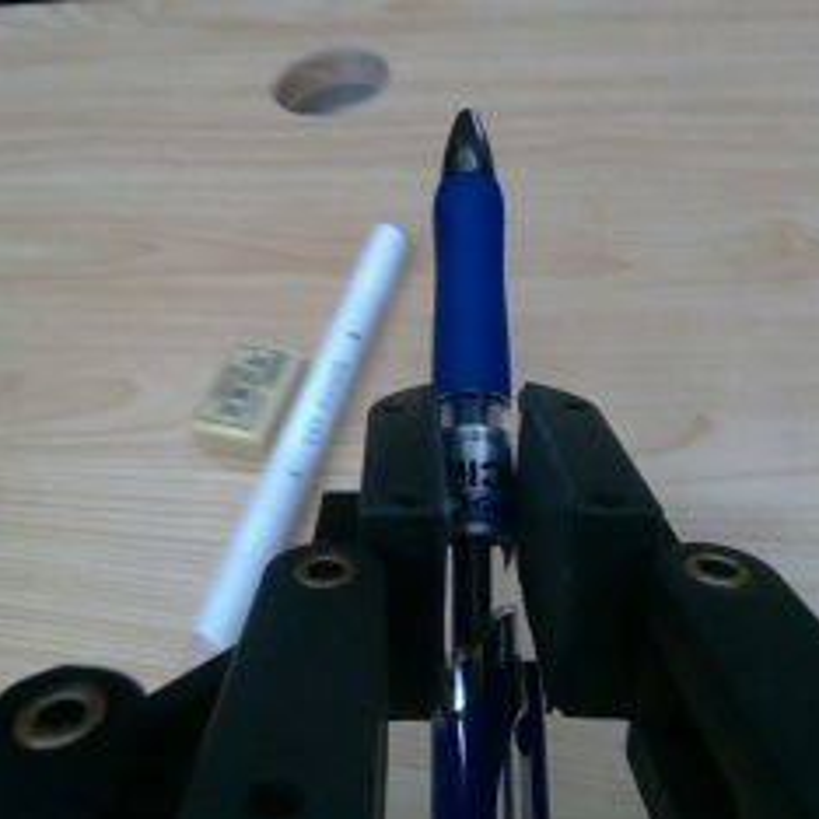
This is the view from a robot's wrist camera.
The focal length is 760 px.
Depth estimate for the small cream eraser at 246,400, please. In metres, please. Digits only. 0.209
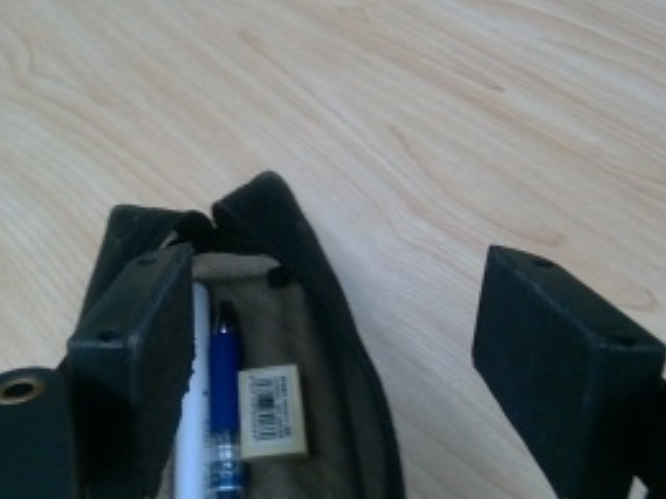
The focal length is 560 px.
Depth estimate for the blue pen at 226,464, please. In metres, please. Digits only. 0.193
